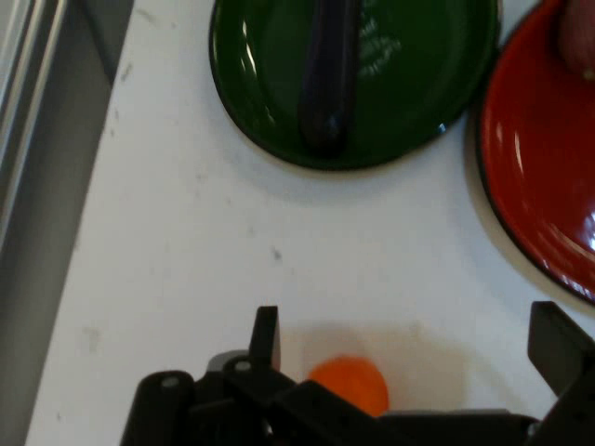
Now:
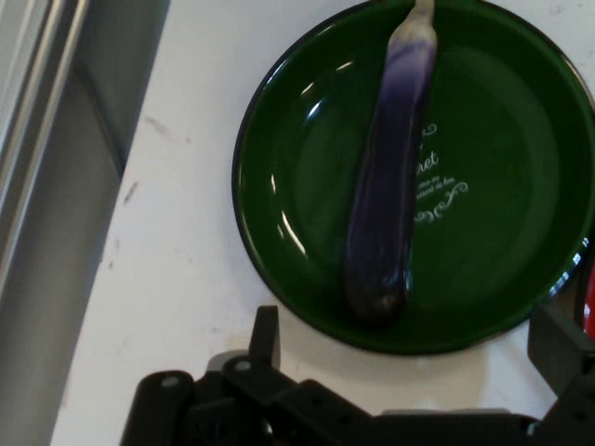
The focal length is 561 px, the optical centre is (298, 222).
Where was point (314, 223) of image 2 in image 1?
[278, 84]
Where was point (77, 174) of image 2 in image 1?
[79, 95]
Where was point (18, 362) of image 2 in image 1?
[32, 255]
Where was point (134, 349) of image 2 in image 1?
[133, 198]
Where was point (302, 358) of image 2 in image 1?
[271, 192]
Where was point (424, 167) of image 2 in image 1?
[366, 31]
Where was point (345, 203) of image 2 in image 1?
[303, 65]
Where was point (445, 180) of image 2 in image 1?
[382, 40]
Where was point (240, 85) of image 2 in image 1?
out of view
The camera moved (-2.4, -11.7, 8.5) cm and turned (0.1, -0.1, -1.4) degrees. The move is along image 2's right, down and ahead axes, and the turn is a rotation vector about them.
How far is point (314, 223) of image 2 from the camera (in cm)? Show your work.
Same point in image 1: (278, 84)
Lens distortion: small
With the camera's turn undone = (278, 84) rotated by (-0.1, 0.1, 1.4) degrees = (282, 85)
Parallax in y = 85 - 223 = -138 px
Pixels from centre = 85 - 222 = -137 px
Depth = (focal length * move down - pixels from centre * move ahead) / parallax = (561 * (-11.7) - (-137) * 8.5) / (-138) = (-6563.7 - (-1164.5)) / (-138) = -5399.2 / (-138) = 39.1 cm
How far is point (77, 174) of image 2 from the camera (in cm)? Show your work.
Same point in image 1: (79, 95)
Lens distortion: small
With the camera's turn undone = (79, 95) rotated by (-0.1, 0.1, 1.4) degrees = (83, 91)
Parallax in y = 91 - 174 = -83 px
Pixels from centre = 91 - 222 = -131 px
Depth = (focal length * move down - pixels from centre * move ahead) / parallax = (561 * (-11.7) - (-131) * 8.5) / (-83) = (-6563.7 - (-1113.5)) / (-83) = -5450.2 / (-83) = 65.7 cm
